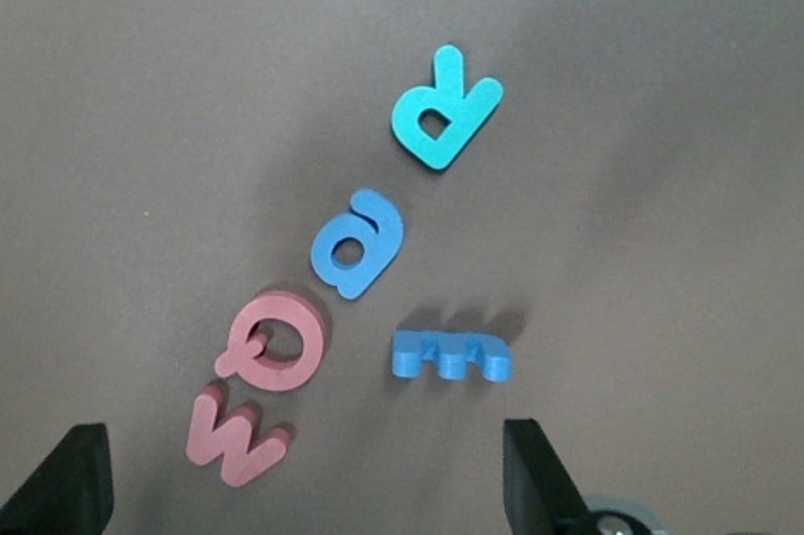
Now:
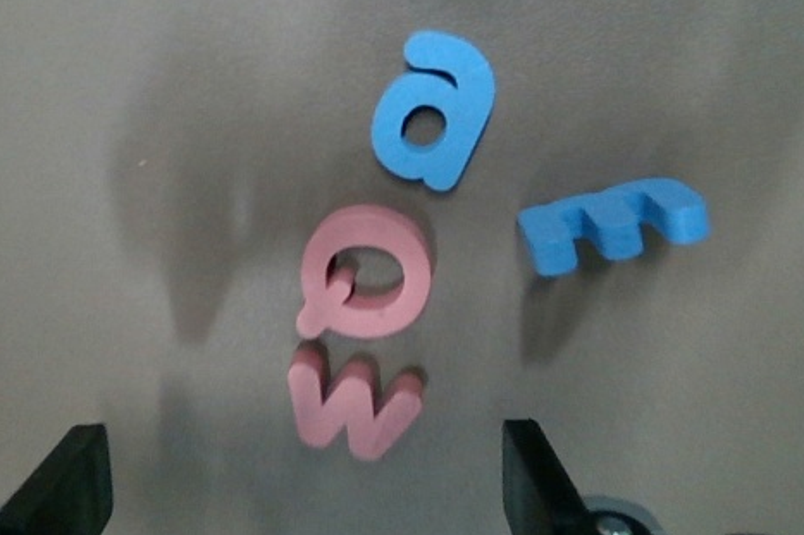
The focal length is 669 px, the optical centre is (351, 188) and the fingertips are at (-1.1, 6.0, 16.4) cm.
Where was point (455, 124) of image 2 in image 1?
[369, 257]
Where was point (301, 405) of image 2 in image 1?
[196, 428]
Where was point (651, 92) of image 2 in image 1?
[502, 276]
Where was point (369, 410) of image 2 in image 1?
[245, 446]
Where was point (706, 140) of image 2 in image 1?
[530, 319]
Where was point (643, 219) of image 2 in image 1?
[473, 360]
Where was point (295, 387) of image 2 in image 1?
[196, 412]
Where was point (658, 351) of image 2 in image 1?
[464, 462]
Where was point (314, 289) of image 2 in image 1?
[236, 341]
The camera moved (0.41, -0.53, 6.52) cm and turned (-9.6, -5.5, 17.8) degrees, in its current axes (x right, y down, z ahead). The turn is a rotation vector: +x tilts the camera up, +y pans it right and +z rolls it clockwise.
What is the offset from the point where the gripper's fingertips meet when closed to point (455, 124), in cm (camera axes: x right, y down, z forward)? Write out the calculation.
In image 1: (369, 257)
Lens distortion: small
Corrected for the turn = (369, 257) rotated by (9.6, 5.5, -17.8) degrees = (436, 128)
Shift in x = 436 - 455 = -19 px
Pixels from centre = 436 - 351 = 85 px
Depth = (focal length * move right - pixels from centre * move ahead) / shift = (669 * 0.41 - 85 * 6.52) / (-19) = (274.29 - 554.2) / (-19) = -279.91 / (-19) = 14.7 cm
Right of the camera = (x - centre x) * depth / focal length = (455 - 351) * 14.7 / 669 = 2.3 cm
Down from the camera = (y - centre y) * depth / focal length = (124 - 188) * 14.7 / 669 = -1.4 cm
From the fingertips = (right, down, depth) - fingertips = (2.3, -1.4, 14.7) - (-1.1, 6.0, 16.4) = (3.4, -7.4, -1.7) cm
Would the fingertips close on that exact spot? no
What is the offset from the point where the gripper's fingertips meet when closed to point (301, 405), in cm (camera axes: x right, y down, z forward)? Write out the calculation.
In image 1: (196, 428)
Lens distortion: small
Corrected for the turn = (196, 428) rotated by (9.6, 5.5, -17.8) degrees = (326, 331)
Shift in y = 331 - 405 = -74 px
Pixels from centre = 331 - 188 = 143 px
Depth = (focal length * move down - pixels from centre * move ahead) / shift = (669 * (-0.53) - 143 * 6.52) / (-74) = (-354.57 - 932.36) / (-74) = -1286.93 / (-74) = 17.4 cm
Right of the camera = (x - centre x) * depth / focal length = (301 - 351) * 17.4 / 669 = -1.3 cm
Down from the camera = (y - centre y) * depth / focal length = (405 - 188) * 17.4 / 669 = 5.6 cm
From the fingertips = (right, down, depth) - fingertips = (-1.3, 5.6, 17.4) - (-1.1, 6.0, 16.4) = (-0.2, -0.4, 1.0) cm
Would the fingertips close on that exact spot? maybe
